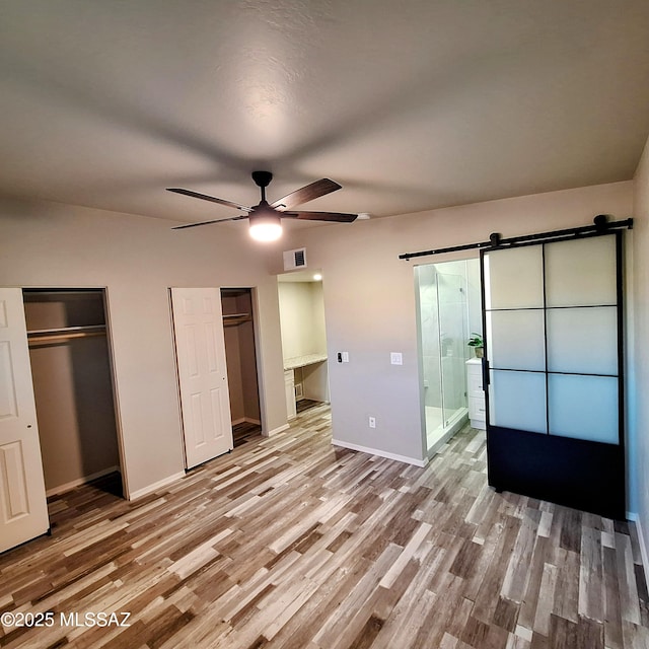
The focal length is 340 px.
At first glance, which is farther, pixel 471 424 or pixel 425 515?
pixel 471 424

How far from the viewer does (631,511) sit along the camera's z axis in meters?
2.66

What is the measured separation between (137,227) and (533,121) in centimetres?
337

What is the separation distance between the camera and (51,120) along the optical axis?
1553mm

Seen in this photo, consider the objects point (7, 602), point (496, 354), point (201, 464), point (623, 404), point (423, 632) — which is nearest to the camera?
point (423, 632)

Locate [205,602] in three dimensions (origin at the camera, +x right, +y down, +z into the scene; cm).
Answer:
(-74, 172, 212)

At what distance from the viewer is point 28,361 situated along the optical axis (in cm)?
283

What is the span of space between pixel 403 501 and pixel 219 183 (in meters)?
3.06

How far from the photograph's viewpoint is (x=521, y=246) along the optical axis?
3.01 m

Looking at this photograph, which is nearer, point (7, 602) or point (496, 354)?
point (7, 602)

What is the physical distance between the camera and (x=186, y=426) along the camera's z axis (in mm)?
3869

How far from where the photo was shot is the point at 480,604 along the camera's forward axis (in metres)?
2.01

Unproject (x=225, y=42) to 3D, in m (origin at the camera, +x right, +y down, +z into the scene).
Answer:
(-0.33, -0.94, 1.14)

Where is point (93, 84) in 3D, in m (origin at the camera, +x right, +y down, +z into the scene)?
(-0.89, -0.92, 1.32)

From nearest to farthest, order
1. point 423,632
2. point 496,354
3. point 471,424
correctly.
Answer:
point 423,632
point 496,354
point 471,424

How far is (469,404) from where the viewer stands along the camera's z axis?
4.82 m

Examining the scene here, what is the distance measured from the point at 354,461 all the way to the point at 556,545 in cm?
196

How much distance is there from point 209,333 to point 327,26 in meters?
3.51

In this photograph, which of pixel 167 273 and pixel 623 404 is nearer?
pixel 623 404

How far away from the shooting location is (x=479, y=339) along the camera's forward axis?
15.8 ft

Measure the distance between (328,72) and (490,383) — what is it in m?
2.93

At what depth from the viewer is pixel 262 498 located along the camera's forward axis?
326cm

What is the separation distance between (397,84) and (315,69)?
346 millimetres
